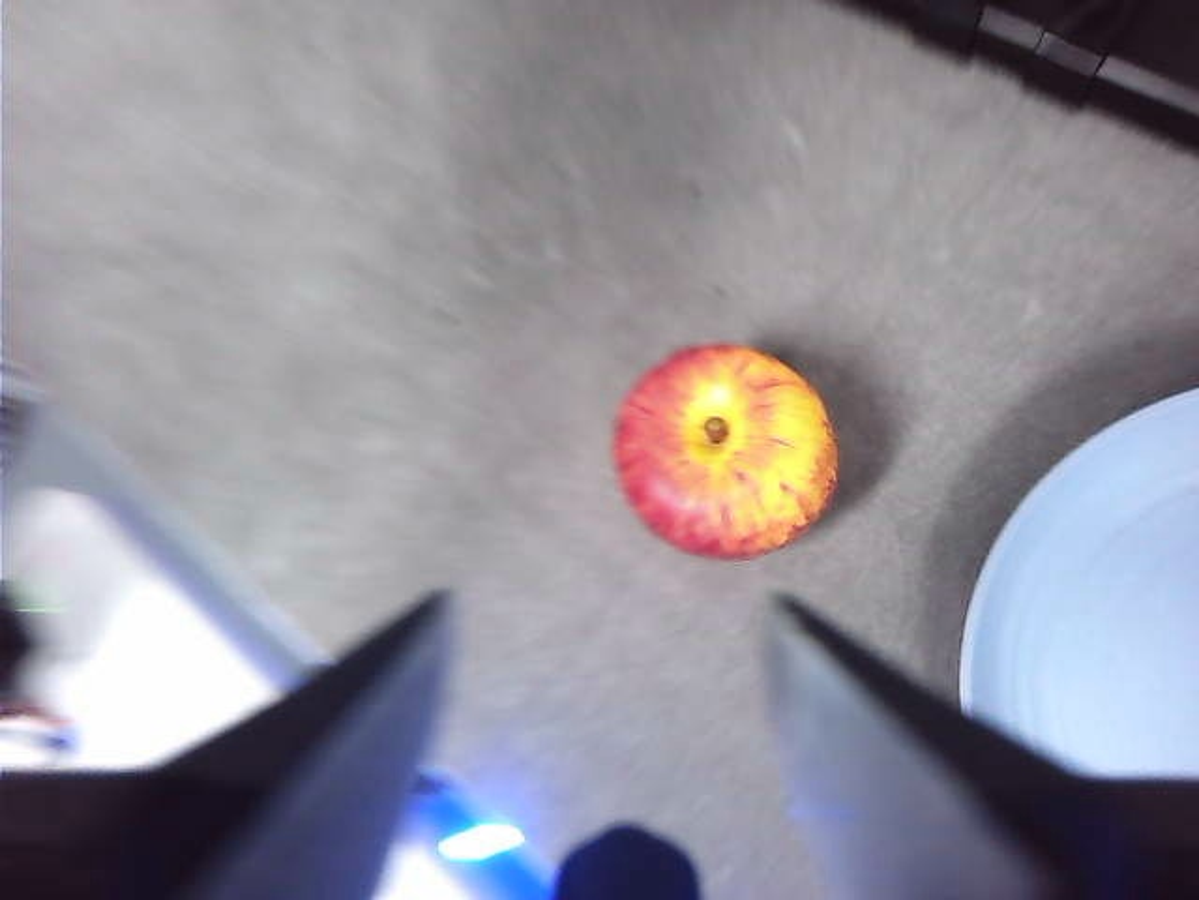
depth of the apple @ (724, 452)
Give it in millimetres. Digits only.
262
Jaw opening for the apple @ (724, 452) (millimetres)? Digits only.
72
